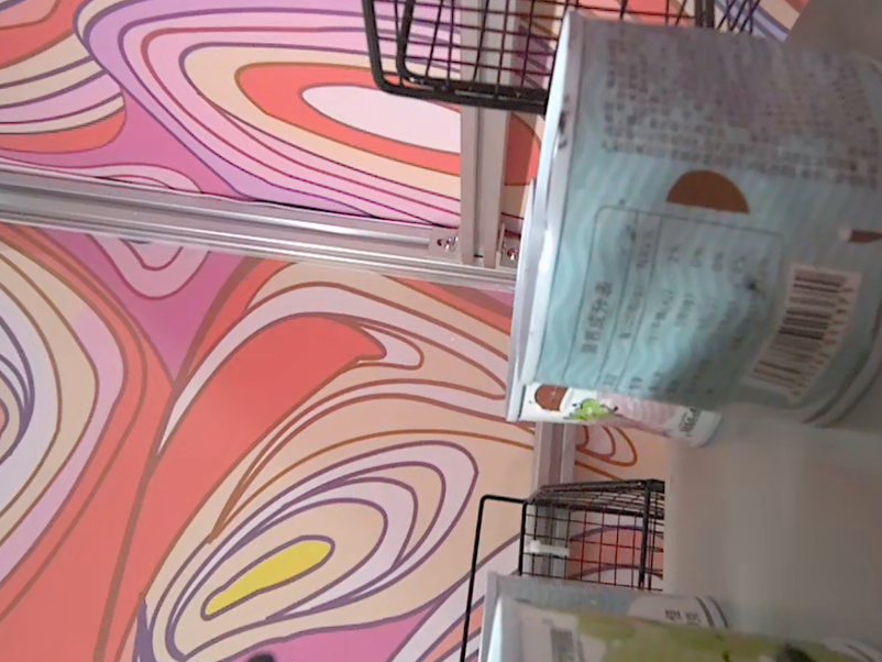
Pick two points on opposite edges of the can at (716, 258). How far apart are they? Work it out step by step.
Actual span ≈ 6.8 cm
Edge pixels: (697, 412), (744, 36)
Span in pixels = √((744 − 697)² + (412 − 36)²) = 379 px
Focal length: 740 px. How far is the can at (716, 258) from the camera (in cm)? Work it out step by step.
Depth = focal length × actual span / span in pixels = 740 × 6.8 / 379 = 13.3 cm
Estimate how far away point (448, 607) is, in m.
0.56
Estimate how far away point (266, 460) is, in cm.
60.1
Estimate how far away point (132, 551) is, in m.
0.57
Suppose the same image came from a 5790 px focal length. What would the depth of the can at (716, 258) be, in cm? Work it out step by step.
Depth = focal length × actual span / span in pixels = 5790 × 6.8 / 379 = 103.9 cm
